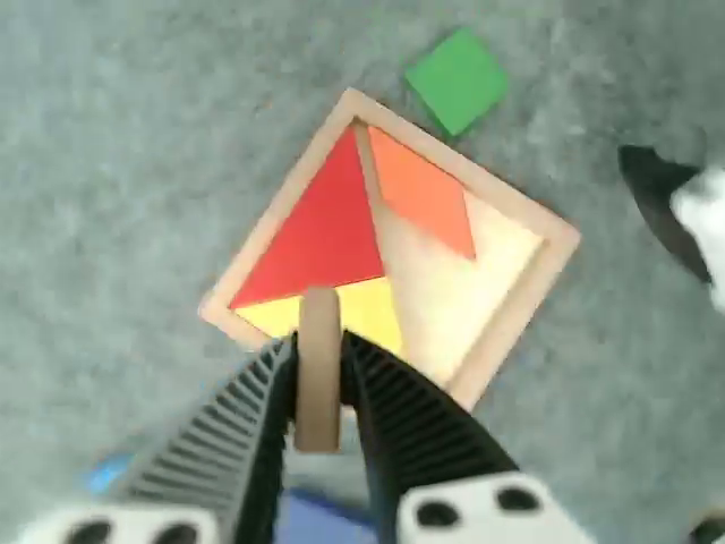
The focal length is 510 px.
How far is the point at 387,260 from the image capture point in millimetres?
232

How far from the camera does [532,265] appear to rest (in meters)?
0.225

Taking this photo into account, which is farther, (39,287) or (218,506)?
(39,287)

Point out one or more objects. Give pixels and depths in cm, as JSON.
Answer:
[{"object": "square wooden tray", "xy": [528, 312], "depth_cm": 22.2}, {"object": "green square", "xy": [459, 79], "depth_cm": 23.0}, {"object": "red triangle", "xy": [323, 234], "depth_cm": 23.0}, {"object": "orange parallelogram", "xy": [421, 189], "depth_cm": 22.9}]

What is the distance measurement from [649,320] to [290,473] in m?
0.174

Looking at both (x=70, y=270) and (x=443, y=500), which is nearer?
(x=443, y=500)

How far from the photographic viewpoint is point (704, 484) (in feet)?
0.731

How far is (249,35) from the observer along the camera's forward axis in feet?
0.803

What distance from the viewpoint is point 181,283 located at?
0.238 metres

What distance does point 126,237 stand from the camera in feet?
0.791

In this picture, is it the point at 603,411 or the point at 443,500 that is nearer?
the point at 443,500

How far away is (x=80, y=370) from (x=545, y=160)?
0.234 m

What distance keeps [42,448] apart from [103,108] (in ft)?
0.528

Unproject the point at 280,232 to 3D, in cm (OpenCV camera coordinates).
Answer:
(-3.6, -1.8, 23.0)

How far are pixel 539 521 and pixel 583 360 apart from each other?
17.2 centimetres

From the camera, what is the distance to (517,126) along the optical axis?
0.236 meters

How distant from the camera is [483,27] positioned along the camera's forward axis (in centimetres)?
23.9

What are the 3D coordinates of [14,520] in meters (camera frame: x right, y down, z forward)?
(-0.158, 0.113, 0.232)
